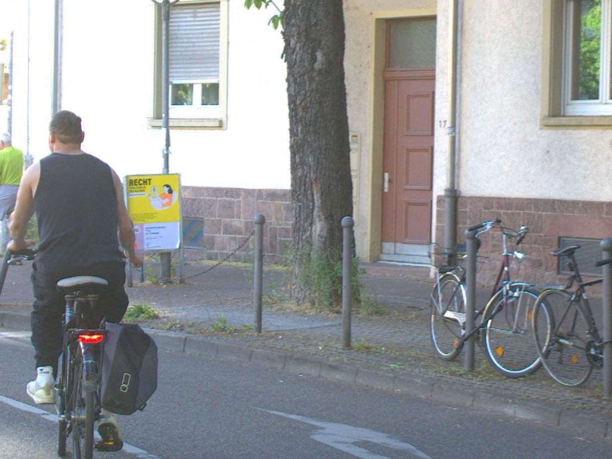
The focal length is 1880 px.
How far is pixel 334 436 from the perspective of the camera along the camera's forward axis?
10895 millimetres

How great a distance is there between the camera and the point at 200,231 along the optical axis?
2533cm

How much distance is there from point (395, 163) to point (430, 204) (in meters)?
0.75

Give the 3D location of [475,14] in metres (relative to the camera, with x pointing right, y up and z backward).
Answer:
(1.92, 2.42, -21.29)

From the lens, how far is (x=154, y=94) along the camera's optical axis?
83.5 feet

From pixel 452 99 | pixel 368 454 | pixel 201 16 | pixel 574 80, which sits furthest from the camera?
pixel 201 16

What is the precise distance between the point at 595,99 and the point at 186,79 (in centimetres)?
672

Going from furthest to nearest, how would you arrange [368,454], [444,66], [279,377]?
[444,66]
[279,377]
[368,454]

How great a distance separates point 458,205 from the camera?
21.5 m

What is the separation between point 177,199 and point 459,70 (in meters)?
3.54

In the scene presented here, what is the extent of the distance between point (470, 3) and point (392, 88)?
2337 millimetres

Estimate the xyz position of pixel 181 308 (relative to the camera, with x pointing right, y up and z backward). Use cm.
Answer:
(-123, -78, -1863)

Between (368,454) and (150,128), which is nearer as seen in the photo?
(368,454)

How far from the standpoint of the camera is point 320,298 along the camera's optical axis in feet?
58.7

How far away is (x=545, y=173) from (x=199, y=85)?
261 inches

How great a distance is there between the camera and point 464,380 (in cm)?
1337

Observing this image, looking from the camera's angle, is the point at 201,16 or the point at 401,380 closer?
the point at 401,380

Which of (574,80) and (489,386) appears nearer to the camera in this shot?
(489,386)

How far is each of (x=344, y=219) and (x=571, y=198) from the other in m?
3.36

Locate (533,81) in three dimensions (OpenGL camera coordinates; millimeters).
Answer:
(2496, 1614, -20656)

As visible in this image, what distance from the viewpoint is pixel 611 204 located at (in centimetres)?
1966

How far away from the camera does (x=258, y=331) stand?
1647 cm

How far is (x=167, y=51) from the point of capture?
25.3m
